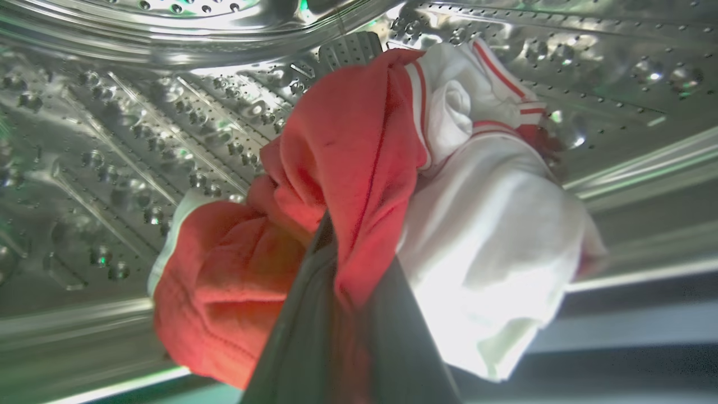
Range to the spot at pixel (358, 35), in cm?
30.9 cm
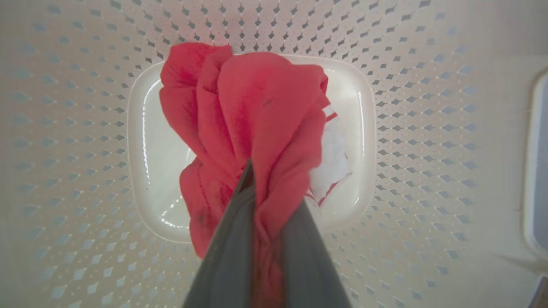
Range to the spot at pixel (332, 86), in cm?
23.6 cm
